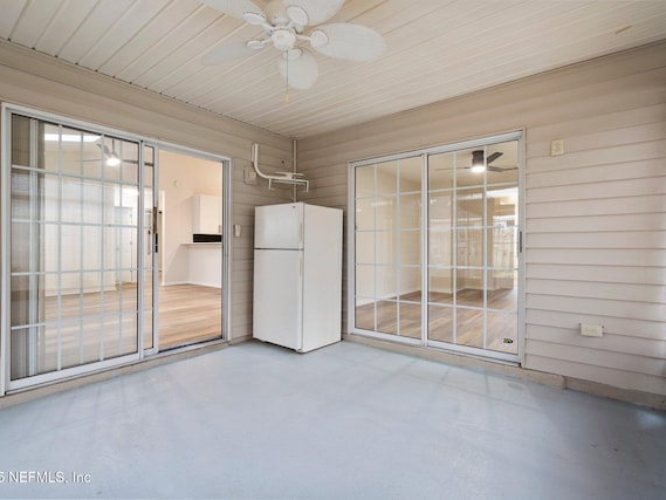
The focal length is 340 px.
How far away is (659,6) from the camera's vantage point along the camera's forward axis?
2.03 m

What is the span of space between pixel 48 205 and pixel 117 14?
155cm

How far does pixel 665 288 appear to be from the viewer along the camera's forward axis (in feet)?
7.74

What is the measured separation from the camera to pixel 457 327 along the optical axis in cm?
366

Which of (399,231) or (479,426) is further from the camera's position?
(399,231)

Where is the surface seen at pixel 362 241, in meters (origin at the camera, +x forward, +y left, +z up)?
(4.17, -0.37, 0.10)

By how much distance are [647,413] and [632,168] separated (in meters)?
1.74

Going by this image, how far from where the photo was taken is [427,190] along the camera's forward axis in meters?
3.63

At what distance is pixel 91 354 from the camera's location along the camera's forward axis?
9.63 ft

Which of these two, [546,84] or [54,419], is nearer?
[54,419]

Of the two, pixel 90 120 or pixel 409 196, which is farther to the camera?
pixel 409 196

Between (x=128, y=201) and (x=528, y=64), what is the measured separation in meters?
3.65

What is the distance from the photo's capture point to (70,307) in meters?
2.83

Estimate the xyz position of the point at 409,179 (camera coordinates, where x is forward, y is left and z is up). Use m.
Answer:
(3.81, -0.87, 0.80)

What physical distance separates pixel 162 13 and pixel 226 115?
5.53ft

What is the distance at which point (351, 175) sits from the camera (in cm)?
419

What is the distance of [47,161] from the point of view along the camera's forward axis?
270 cm

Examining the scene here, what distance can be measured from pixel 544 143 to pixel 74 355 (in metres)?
4.33

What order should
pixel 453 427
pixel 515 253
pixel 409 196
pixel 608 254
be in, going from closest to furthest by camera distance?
pixel 453 427 < pixel 608 254 < pixel 515 253 < pixel 409 196

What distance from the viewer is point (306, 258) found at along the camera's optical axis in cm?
363

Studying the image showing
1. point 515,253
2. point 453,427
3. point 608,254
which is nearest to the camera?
point 453,427

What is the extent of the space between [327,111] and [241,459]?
327 centimetres

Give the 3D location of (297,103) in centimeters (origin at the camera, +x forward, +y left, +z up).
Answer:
(348, 36, 151)
